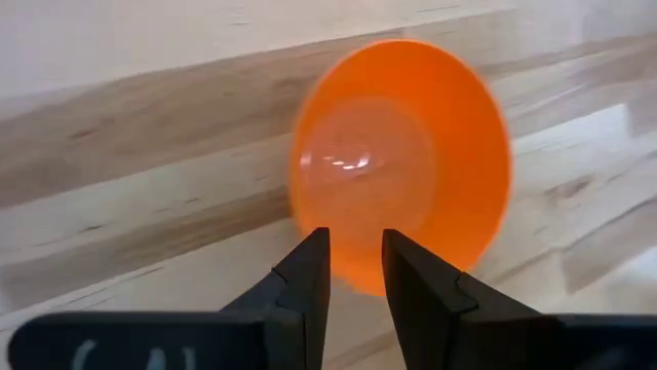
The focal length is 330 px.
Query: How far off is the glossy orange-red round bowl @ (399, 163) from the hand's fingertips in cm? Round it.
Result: Roughly 10 centimetres.
